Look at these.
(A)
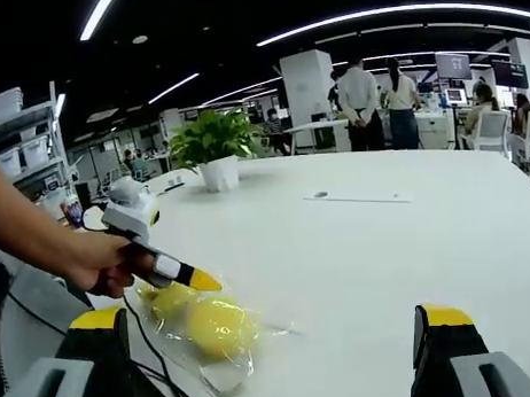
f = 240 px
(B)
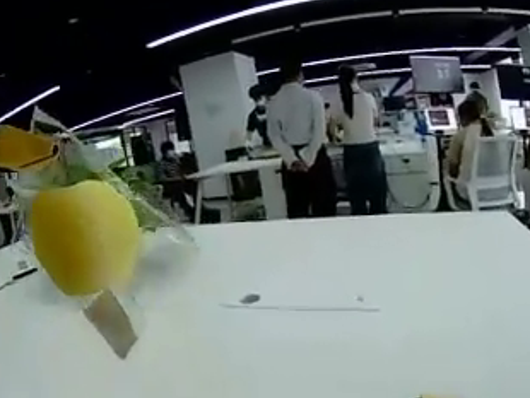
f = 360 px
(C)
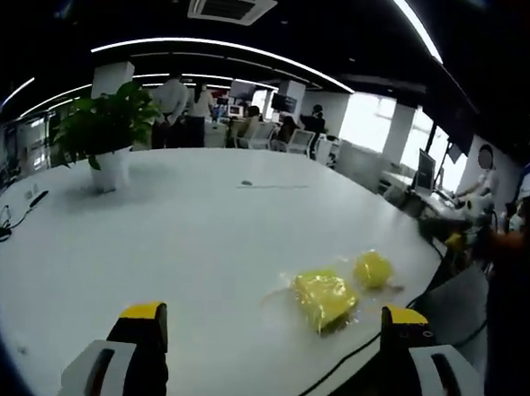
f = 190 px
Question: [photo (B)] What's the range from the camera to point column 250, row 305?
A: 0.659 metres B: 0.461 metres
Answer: A

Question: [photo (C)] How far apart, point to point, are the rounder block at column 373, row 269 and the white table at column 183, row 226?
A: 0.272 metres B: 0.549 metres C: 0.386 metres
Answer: C

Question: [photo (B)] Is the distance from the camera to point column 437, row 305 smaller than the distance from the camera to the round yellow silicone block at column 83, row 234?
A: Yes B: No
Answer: B

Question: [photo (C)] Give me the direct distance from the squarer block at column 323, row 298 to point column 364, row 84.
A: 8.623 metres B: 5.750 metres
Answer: B

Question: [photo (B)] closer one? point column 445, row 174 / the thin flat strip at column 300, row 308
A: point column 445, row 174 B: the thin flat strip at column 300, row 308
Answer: B

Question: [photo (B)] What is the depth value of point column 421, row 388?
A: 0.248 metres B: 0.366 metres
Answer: B

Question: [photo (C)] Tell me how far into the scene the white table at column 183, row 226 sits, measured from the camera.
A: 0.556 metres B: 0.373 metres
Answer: B

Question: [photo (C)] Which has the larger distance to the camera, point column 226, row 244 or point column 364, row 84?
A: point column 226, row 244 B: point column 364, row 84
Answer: B

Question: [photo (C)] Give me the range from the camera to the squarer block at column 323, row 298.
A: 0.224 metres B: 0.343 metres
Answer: A

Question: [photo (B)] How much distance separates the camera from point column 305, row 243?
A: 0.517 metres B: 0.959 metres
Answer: B

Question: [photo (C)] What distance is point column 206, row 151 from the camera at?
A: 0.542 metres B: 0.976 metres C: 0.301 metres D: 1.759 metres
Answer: B

